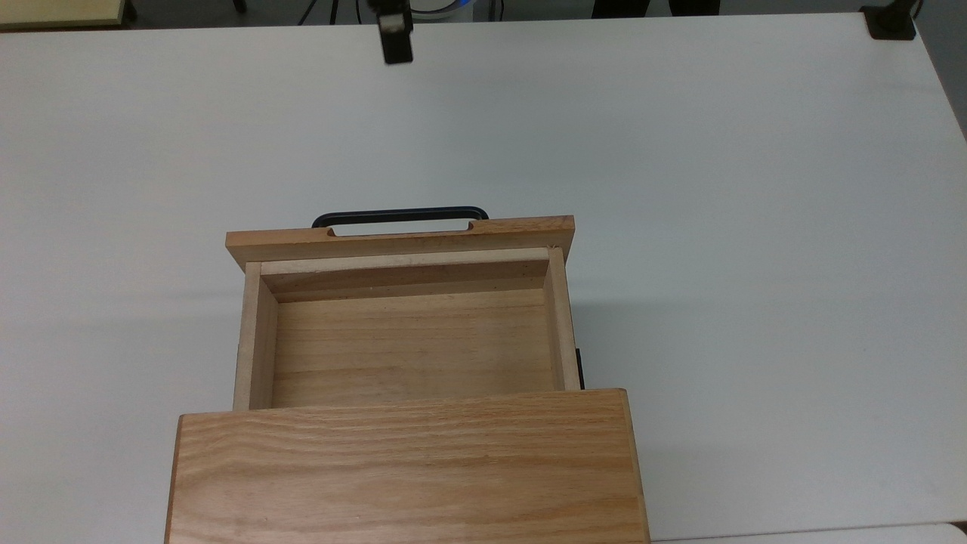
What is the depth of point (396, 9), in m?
0.47
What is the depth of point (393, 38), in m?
0.49
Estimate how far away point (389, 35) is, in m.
0.48
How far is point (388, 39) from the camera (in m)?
0.49
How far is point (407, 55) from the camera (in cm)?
50.0
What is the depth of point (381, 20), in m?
0.48
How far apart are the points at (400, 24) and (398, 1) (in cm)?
2.6
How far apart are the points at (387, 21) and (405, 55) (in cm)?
2.7
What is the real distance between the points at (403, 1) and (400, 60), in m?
0.05
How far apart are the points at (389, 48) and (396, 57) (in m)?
0.009
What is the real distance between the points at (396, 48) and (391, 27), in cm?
1.5
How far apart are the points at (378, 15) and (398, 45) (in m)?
0.02
